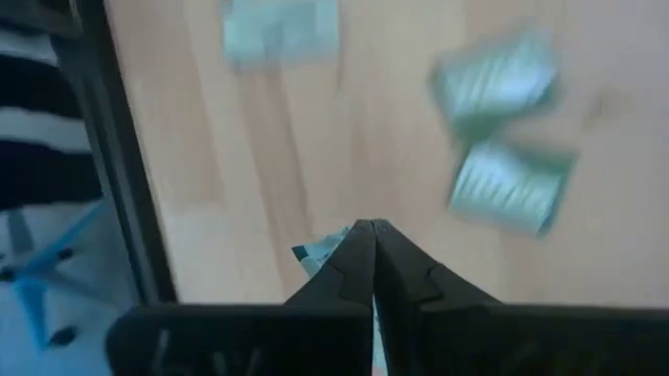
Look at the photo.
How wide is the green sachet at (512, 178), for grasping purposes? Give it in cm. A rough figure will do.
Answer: Approximately 5 cm.
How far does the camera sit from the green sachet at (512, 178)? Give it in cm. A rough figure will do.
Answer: Approximately 16 cm.
